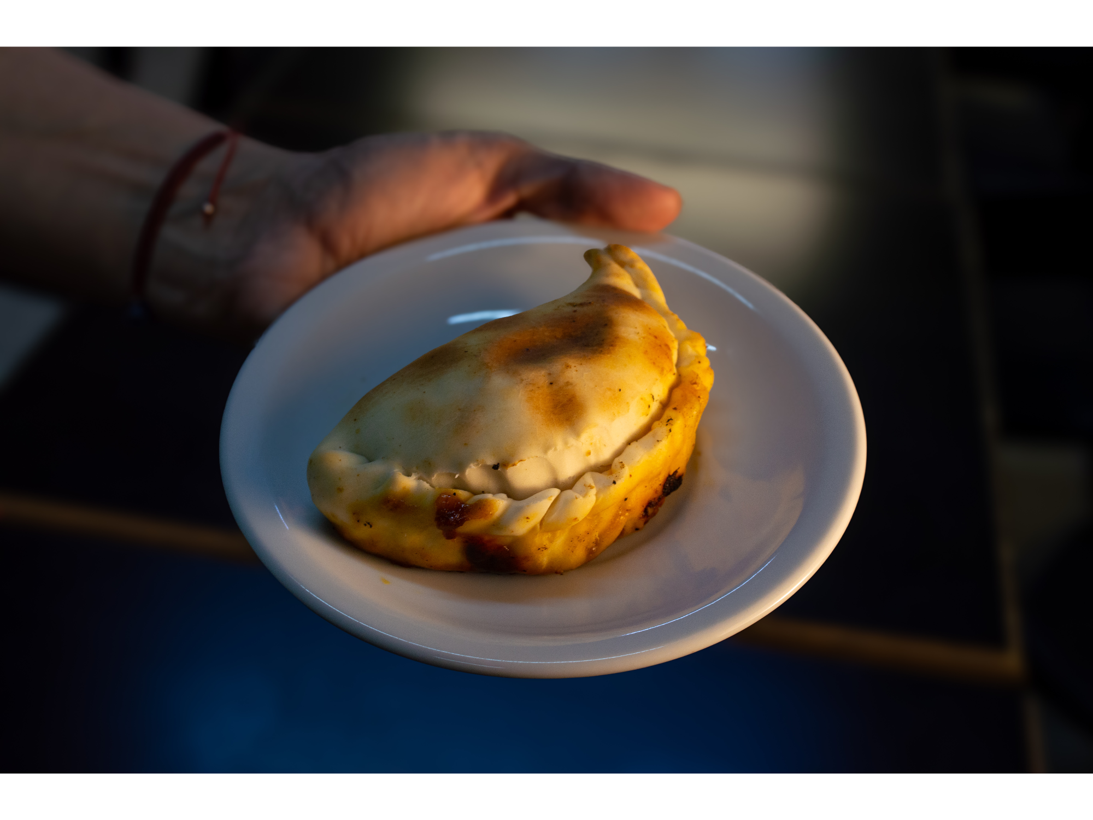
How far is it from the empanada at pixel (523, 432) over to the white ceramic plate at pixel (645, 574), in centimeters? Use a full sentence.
In the real scene, the empanada at pixel (523, 432) and the white ceramic plate at pixel (645, 574) are separated by 5.2 centimeters, point to point.
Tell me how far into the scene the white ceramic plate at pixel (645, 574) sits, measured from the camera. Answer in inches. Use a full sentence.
Looking through the camera, the white ceramic plate at pixel (645, 574) is about 11.4 inches away.
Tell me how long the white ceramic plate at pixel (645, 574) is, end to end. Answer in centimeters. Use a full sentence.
The object referred to as the white ceramic plate at pixel (645, 574) is roughly 18.4 centimeters long.
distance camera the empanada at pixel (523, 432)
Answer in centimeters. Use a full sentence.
From the lens, the empanada at pixel (523, 432) is about 29.1 centimeters away.
